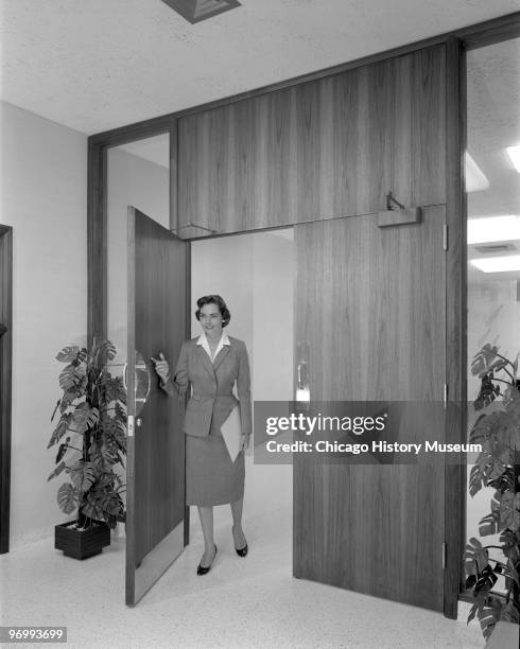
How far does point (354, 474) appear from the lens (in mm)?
3000

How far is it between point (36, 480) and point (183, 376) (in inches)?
51.0

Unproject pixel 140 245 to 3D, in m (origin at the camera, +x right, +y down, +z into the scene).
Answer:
(-0.63, -0.41, 2.95)

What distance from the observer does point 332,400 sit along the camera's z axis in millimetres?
3086

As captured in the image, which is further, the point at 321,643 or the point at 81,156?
the point at 81,156

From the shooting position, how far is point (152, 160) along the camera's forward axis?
12.8 feet

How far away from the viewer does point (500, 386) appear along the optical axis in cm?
262

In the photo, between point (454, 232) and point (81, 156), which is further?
point (81, 156)

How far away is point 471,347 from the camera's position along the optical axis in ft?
9.02

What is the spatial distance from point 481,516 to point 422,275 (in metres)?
1.21

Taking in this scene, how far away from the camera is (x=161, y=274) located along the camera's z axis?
10.7 feet

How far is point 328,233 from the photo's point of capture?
10.2 feet

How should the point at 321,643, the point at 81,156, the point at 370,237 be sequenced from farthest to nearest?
the point at 81,156 → the point at 370,237 → the point at 321,643

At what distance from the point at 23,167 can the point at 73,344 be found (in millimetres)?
1243

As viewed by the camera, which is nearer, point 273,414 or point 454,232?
point 454,232

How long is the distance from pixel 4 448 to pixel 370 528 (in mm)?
2272

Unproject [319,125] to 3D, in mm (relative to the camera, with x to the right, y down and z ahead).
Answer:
(337, -1120, 3168)

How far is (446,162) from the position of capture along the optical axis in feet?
9.12

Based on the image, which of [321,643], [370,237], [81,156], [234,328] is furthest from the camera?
[234,328]

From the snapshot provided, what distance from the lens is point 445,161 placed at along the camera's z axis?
2789 millimetres

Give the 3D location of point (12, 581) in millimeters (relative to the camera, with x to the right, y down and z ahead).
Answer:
(-1369, 1422, 3109)

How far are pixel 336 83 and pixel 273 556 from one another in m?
2.81

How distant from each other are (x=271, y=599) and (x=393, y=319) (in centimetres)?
158
